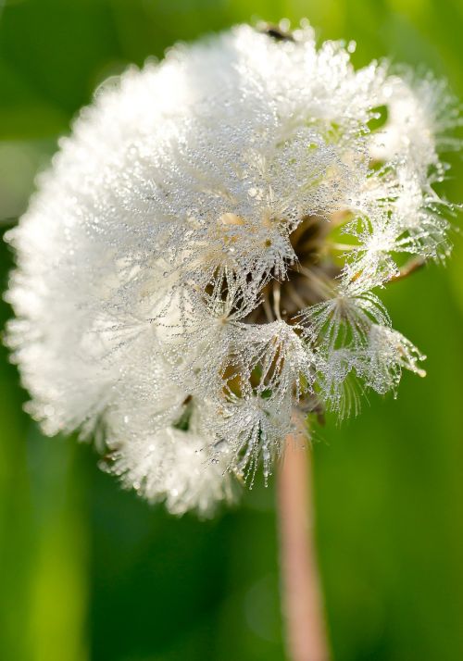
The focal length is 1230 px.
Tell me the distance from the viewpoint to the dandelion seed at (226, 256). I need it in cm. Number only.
10
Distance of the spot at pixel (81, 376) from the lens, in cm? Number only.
11
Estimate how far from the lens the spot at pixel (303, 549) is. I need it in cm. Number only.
13
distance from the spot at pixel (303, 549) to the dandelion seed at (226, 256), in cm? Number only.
5
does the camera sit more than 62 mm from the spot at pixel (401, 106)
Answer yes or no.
Yes
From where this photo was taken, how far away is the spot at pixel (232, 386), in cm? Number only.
10
